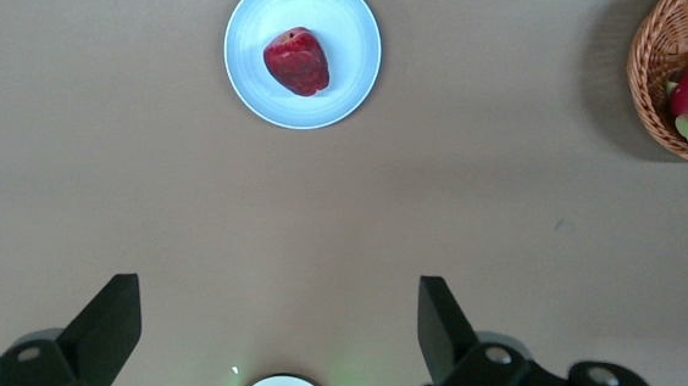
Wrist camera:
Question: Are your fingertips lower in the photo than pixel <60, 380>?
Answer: no

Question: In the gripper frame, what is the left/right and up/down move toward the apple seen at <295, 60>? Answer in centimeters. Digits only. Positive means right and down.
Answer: [-0.6, -10.4]

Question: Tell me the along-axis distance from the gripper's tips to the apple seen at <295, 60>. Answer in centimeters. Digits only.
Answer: 39.9

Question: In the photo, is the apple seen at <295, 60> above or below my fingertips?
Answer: above

